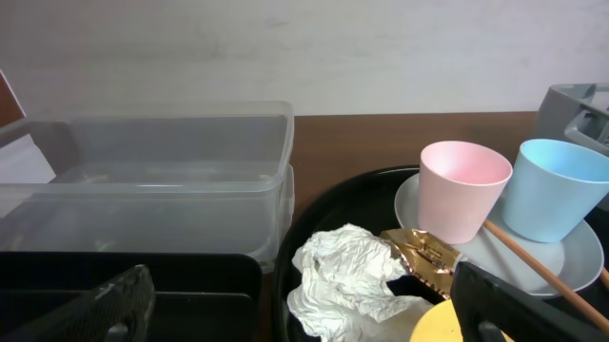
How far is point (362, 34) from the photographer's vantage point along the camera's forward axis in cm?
53.9

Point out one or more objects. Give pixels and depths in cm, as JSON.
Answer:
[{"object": "light-blue cup", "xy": [554, 186], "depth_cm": 26.8}, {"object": "pink cup", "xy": [463, 188], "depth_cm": 26.3}, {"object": "gold foil wrapper", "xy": [425, 256], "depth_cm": 26.5}, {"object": "crumpled white napkin", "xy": [344, 278], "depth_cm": 25.2}, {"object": "pale wall", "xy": [286, 47], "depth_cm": 54.9}]

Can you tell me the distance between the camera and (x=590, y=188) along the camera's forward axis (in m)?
0.253

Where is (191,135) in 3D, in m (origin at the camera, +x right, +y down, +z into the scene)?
(-0.156, -0.050, 0.425)

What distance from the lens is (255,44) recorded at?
54.4 centimetres

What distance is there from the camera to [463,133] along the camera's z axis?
0.547 meters

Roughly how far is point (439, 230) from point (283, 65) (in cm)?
40.1

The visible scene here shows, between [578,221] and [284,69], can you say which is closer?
[578,221]

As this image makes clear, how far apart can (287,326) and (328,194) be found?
0.529 feet

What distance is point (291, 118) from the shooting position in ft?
1.160

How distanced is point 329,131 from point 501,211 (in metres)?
0.301

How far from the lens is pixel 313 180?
0.430 meters

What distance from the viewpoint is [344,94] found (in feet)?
1.965

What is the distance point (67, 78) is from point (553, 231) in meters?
0.770

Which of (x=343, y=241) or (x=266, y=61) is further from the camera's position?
(x=266, y=61)

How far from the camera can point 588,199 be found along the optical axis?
260mm

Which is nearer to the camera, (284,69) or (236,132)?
(236,132)

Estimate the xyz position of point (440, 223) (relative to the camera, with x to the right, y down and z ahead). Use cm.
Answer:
(13.3, 5.1, 30.3)
